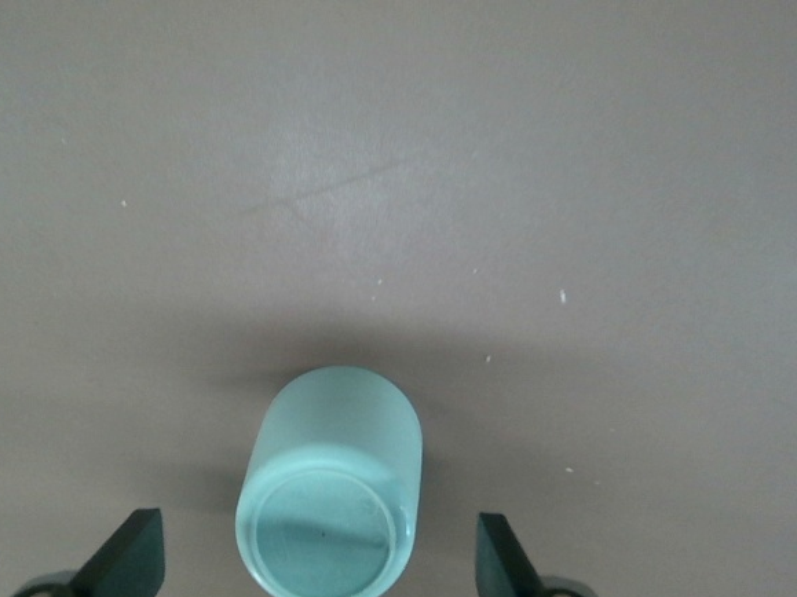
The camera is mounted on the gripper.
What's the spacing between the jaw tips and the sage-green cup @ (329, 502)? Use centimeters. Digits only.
0.9
